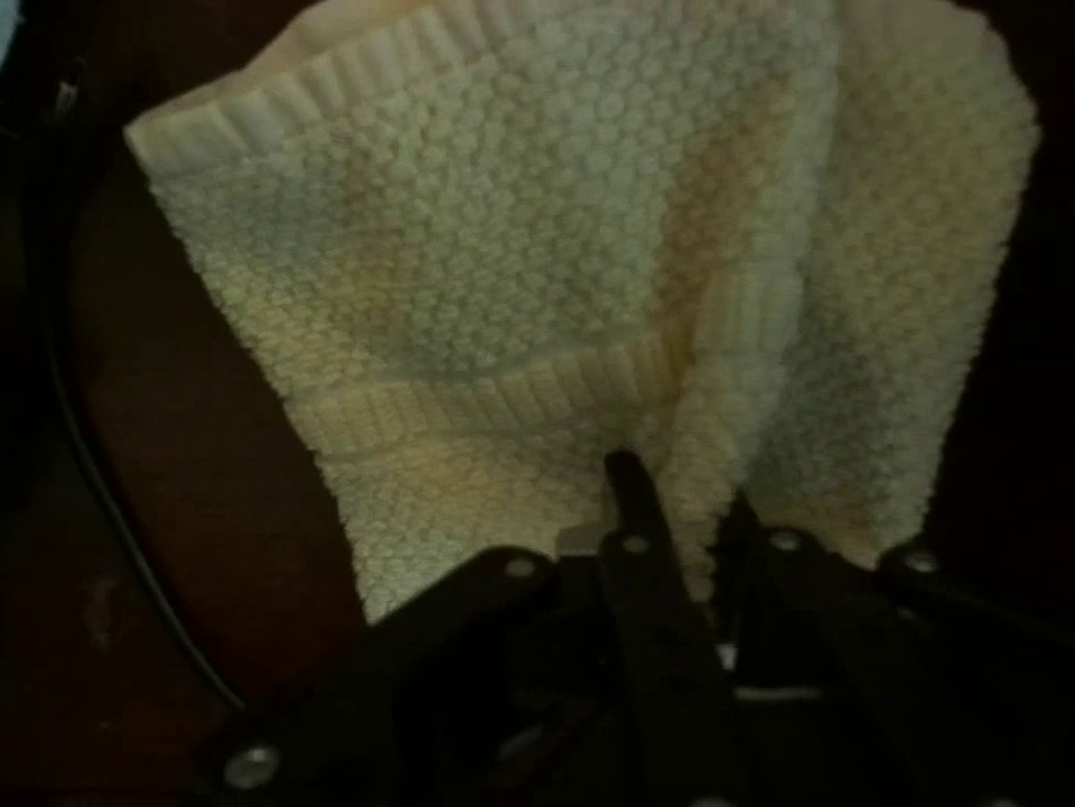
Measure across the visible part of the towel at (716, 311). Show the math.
True span ≈ 14.6 cm
Edges: (221, 311), (989, 311)
Apparent span = 989 - 221 = 768 px
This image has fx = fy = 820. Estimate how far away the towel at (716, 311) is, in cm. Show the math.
Distance = focal length · true span / apparent span = 820 · 14.6 / 768 = 15.6 cm
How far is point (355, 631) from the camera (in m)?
0.228
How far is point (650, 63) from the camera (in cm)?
13.9
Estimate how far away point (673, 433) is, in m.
0.157
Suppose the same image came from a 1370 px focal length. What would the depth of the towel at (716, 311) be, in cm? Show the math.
Distance = focal length · true span / apparent span = 1370 · 14.6 / 768 = 26.0 cm
